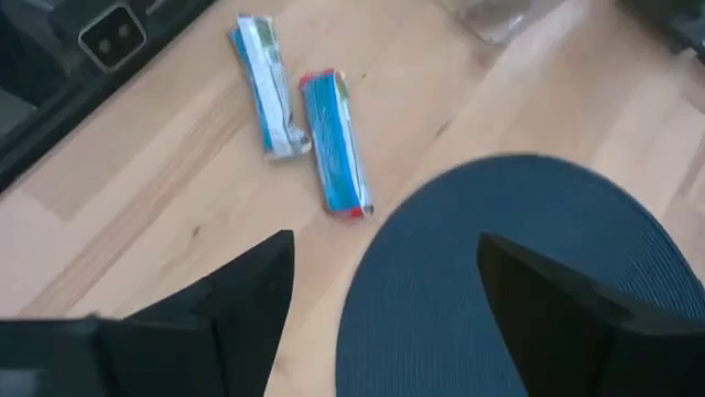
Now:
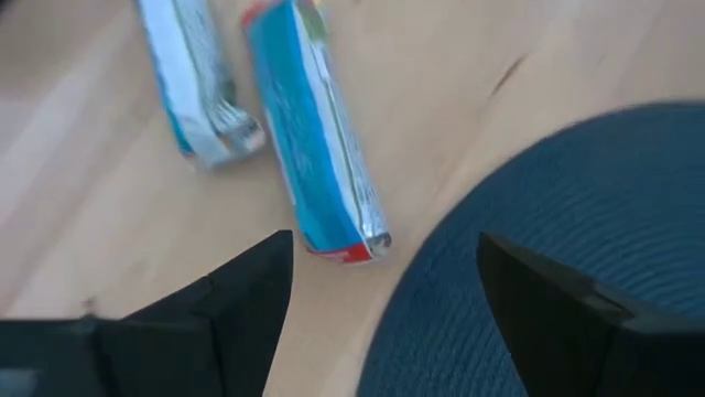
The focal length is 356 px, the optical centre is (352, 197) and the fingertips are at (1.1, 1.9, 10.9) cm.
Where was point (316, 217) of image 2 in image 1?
[336, 191]
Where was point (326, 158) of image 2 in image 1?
[345, 159]
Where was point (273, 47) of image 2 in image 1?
[321, 100]
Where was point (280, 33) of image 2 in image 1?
[325, 93]
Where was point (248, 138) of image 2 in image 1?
[303, 145]
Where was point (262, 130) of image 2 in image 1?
[310, 142]
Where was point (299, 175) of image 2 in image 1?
[329, 167]
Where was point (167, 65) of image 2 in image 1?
[266, 103]
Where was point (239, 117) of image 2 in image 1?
[300, 134]
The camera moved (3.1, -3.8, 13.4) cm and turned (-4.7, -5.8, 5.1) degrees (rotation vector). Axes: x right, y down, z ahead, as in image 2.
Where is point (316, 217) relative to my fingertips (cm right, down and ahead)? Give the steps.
Match in image 1: (336, 191)
Lens distortion: small
Corrected for the turn = (336, 191) rotated by (4.7, 5.8, -5.1) degrees = (370, 162)
Disparity in y = 162 - 217 = -55 px
Pixels from centre = 162 - 197 = -35 px
Depth = (focal length * move down - pixels from centre * move ahead) / disparity = (356 * (-3.8) - (-35) * 13.4) / (-55) = (-1352.8 - (-469)) / (-55) = -883.8 / (-55) = 16.1 cm
Right of the camera = (x - centre x) * depth / focal length = (316 - 352) * 16.1 / 356 = -1.6 cm
Down from the camera = (y - centre y) * depth / focal length = (217 - 197) * 16.1 / 356 = 0.9 cm
Offset = (right, down, depth) - fingertips = (-1.6, 0.9, 16.1) - (1.1, 1.9, 10.9) = (-2.7, -1.0, 5.2) cm
Is that point where the fingertips would close? no
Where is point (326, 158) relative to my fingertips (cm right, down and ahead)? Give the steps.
Match in image 1: (345, 159)
Lens distortion: small
Corrected for the turn = (345, 159) rotated by (4.7, 5.8, -5.1) degrees = (376, 128)
Disparity in x = 376 - 326 = 50 px
Pixels from centre = 376 - 352 = 24 px
Depth = (focal length * move right - pixels from centre * move ahead) / disparity = (356 * 3.1 - 24 * 13.4) / 50 = (1103.6 - 321.6) / 50 = 782 / 50 = 15.6 cm
Right of the camera = (x - centre x) * depth / focal length = (326 - 352) * 15.6 / 356 = -1.1 cm
Down from the camera = (y - centre y) * depth / focal length = (158 - 197) * 15.6 / 356 = -1.7 cm
Offset = (right, down, depth) - fingertips = (-1.1, -1.7, 15.6) - (1.1, 1.9, 10.9) = (-2.2, -3.6, 4.7) cm
Is that point where the fingertips would close? no
